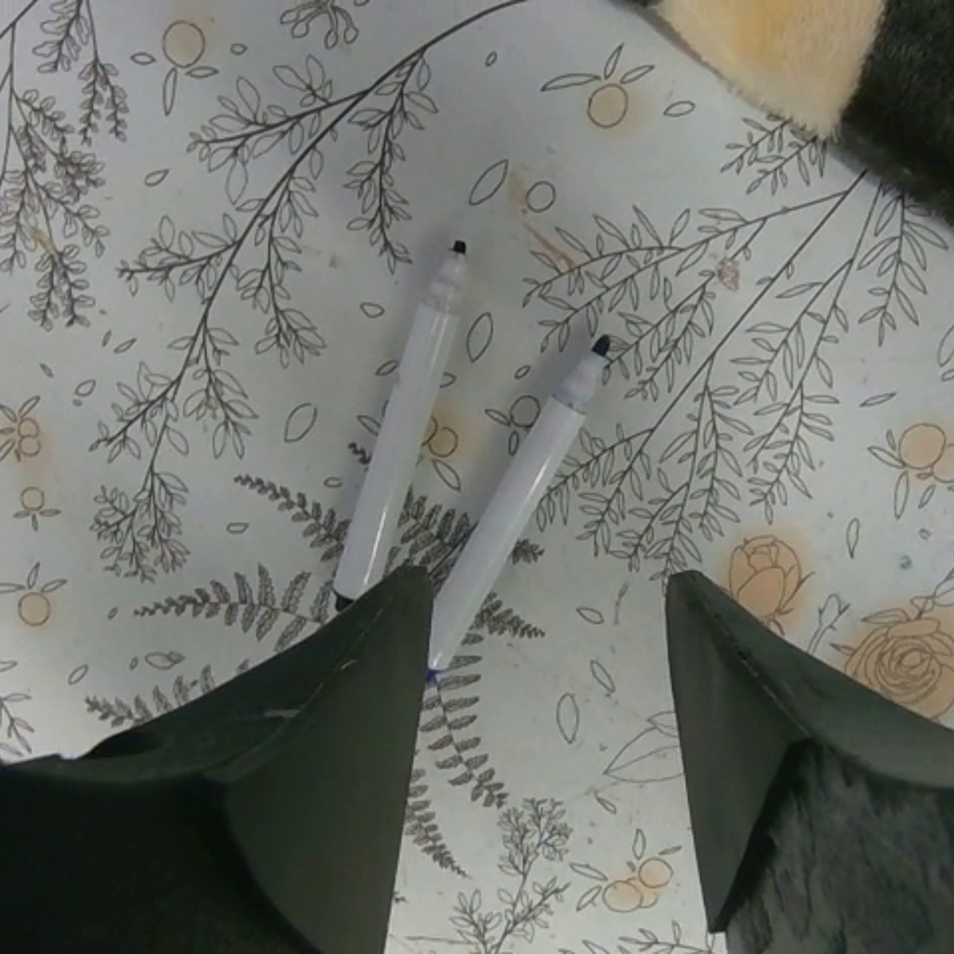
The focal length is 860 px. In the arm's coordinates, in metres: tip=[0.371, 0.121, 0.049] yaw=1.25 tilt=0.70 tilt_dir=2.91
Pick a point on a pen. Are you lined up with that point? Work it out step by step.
Pen: pixel (523, 485)
Going straight down, the gripper lands at: (566, 532)
Gap right in the image ≈ -0.009 m
Gap up in the image ≈ 0.012 m
Image right, in the arm's axes = (cos(yaw), sin(yaw)) = (cos(1.25), sin(1.25)) = (0.315, 0.949)
Image up, in the arm's axes = (-sin(yaw), cos(yaw)) = (-0.949, 0.315)
Move = gap right × image right + gap up × image up = -0.009 × (0.315, 0.949) + 0.012 × (-0.949, 0.315) = (-0.014, -0.005) m
Target = tip + move = (0.371, 0.121) + (-0.014, -0.005) = (0.357, 0.116) m
Length of the move = √((-0.014)² + (-0.005)²) = 0.015 m
Lined up (within 0.02 m)? 0.015 < 0.02, so yes
